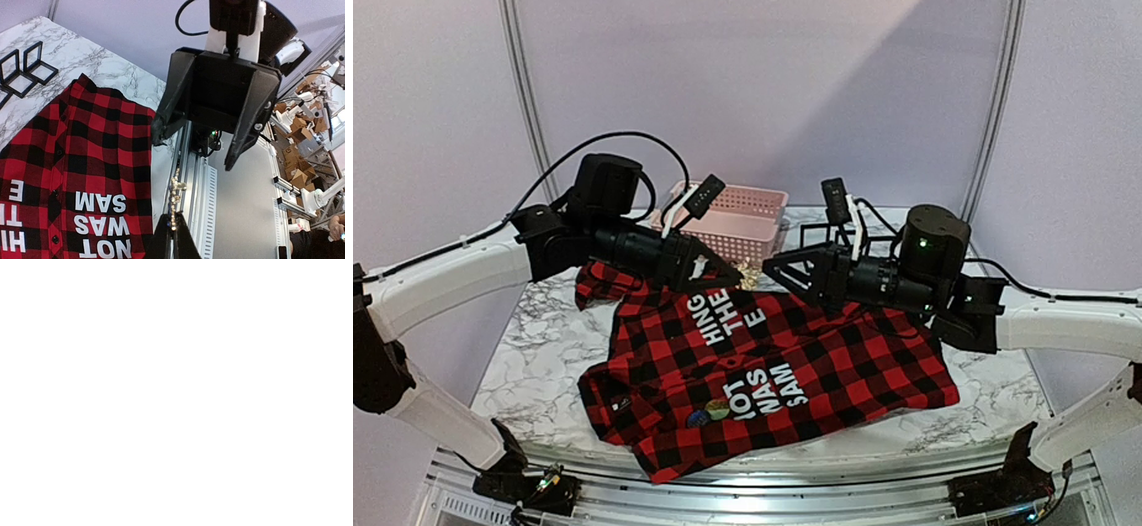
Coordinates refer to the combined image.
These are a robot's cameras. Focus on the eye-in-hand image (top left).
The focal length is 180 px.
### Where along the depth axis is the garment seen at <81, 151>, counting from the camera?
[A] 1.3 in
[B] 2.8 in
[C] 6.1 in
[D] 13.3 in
[D]

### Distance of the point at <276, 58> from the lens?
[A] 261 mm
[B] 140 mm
[A]

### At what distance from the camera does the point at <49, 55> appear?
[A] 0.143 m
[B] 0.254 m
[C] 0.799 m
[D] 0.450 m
[D]

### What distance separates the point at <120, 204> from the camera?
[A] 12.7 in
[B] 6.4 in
[A]

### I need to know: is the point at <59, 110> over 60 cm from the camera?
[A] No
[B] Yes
[A]

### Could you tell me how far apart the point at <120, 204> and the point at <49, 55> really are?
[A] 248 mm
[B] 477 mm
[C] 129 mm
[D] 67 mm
[B]

